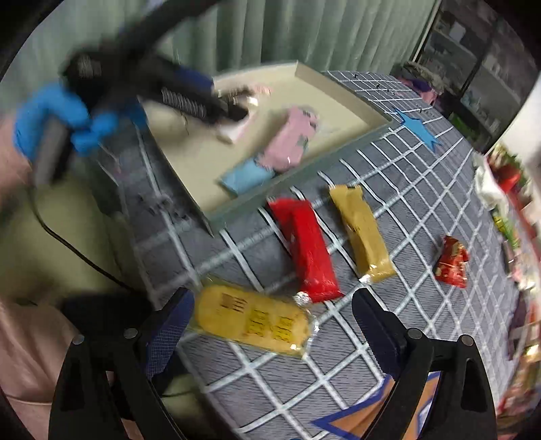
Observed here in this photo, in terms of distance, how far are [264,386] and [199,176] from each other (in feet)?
0.61

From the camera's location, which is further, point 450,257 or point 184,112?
point 450,257

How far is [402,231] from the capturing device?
0.19m

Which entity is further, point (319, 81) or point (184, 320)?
point (319, 81)

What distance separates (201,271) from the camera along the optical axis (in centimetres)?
14.9

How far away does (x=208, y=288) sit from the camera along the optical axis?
0.13m

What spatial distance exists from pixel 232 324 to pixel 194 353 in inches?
1.54

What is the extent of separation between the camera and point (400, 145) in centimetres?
25.6

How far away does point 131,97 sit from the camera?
8.4 centimetres

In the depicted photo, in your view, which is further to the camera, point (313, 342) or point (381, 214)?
point (381, 214)

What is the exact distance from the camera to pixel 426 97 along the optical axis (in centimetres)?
90.0

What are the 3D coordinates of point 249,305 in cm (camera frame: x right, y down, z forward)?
(-1.5, 4.9, 13.1)

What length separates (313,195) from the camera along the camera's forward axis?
192 mm

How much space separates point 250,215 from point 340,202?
8.1cm

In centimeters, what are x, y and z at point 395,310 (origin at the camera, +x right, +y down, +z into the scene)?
(10.9, 7.0, 15.2)

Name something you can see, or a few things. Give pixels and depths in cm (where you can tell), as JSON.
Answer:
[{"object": "gold bar", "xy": [362, 234], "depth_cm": 16.2}, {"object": "box", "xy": [342, 91], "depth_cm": 26.5}, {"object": "small red packet", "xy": [451, 262]}, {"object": "yellow packet", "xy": [254, 320], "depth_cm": 12.6}, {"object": "black cable", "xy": [68, 244]}, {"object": "red bar", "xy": [309, 247], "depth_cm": 15.0}]

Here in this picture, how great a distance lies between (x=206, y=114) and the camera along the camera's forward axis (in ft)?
0.41

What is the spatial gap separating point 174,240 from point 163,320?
9.3 centimetres
